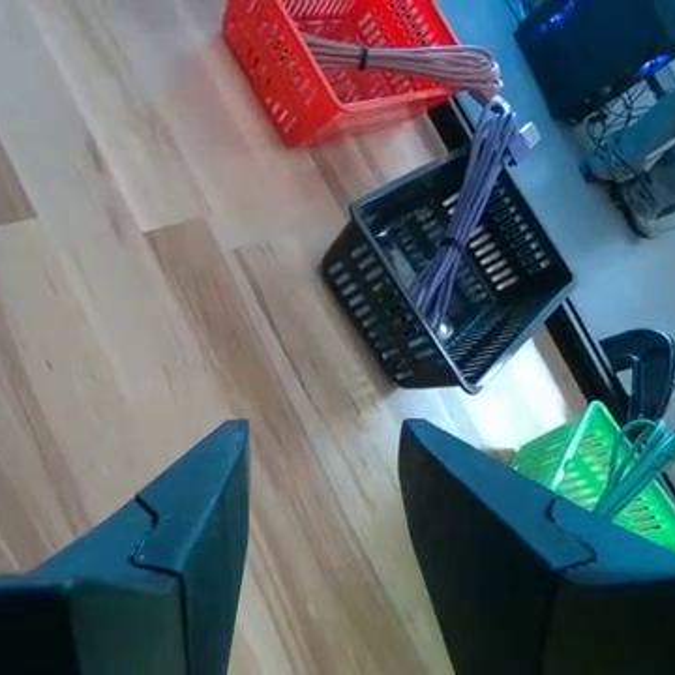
Query: which way should the black basket at pixel (516,278) move sideways to be horizontally centered in the image? one word please.
Result: left
Query: Along the gripper's pointing axis, does a displacement of 11 cm leave the fingertips short of the plane level with the green basket at pixel (561,460)?
Result: Yes.
Query: To sit in the horizontal centre of the image, should the green basket at pixel (561,460) move right or left?
Result: left
Query: The green basket at pixel (561,460) won't move. To reach it, does the black basket at pixel (516,278) go up or down in the image?
Result: down
